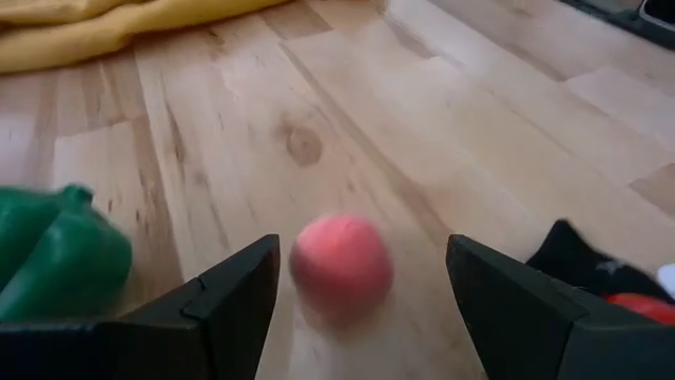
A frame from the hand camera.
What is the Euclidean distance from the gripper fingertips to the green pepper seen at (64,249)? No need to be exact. 9 cm.
